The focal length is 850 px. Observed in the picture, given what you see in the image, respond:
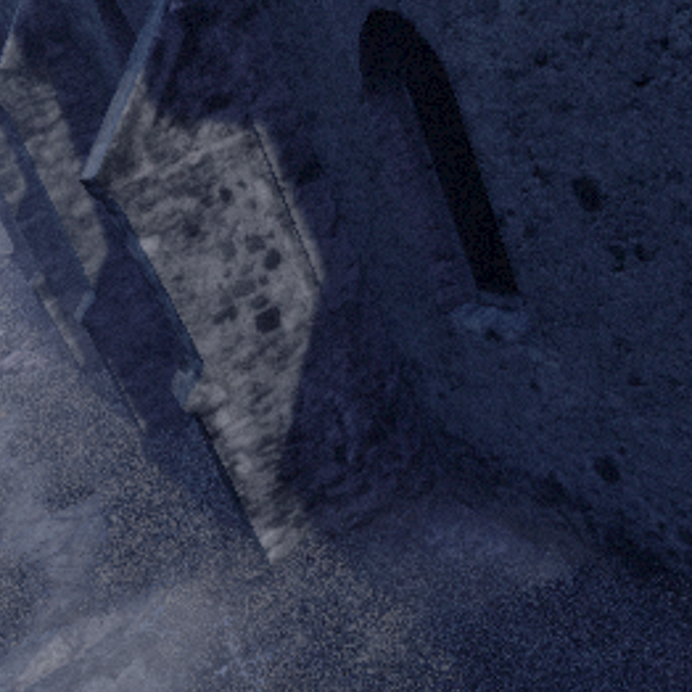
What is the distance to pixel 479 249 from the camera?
580 centimetres

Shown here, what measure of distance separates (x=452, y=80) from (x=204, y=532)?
5.47 m

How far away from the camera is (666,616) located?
5.61m

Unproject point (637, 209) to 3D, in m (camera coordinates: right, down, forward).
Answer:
(1.34, -0.62, 4.09)

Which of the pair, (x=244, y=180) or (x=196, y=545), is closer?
(x=244, y=180)

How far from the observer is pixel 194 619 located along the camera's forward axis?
24.1 feet

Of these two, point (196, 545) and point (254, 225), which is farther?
point (196, 545)

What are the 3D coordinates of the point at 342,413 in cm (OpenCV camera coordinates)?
(-6, 60, 730)

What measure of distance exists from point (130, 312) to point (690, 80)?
8.22 metres

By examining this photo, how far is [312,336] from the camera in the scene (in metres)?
7.06

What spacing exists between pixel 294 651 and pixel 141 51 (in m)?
4.69

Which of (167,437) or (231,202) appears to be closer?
(231,202)

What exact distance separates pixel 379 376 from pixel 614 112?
3.78 meters

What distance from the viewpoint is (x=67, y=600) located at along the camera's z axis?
28.7 ft

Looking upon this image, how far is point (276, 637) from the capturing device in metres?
6.49

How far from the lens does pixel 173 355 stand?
10945 millimetres

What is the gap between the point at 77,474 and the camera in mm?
10973

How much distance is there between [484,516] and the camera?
7492 millimetres

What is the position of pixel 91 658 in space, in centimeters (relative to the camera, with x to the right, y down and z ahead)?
(-238, 292, 756)

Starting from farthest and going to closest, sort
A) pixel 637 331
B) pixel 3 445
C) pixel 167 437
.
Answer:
pixel 3 445
pixel 167 437
pixel 637 331

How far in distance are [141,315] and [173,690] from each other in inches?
205

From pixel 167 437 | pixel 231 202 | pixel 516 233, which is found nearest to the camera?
pixel 516 233

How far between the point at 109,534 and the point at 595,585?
17.5 feet
